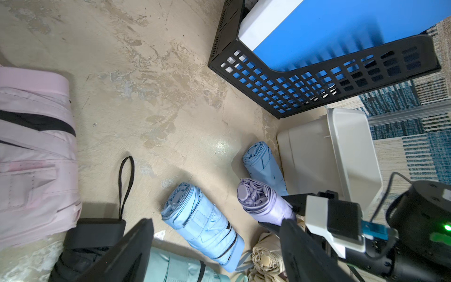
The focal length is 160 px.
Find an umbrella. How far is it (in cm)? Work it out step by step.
Pixel: (263, 202)
Endpoints: (252, 217), (275, 191)
Apparent span = √((275 - 252)² + (217 - 191)²) = 35 px
Actual span ≈ 4.7 cm
Depth = focal length × actual span / apparent span = 160 × 4.7 / 35 = 21.5 cm
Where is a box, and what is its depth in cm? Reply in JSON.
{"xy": [351, 151], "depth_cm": 48.4}
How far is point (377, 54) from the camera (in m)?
0.240
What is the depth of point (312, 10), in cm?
24.4
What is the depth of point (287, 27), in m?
0.264
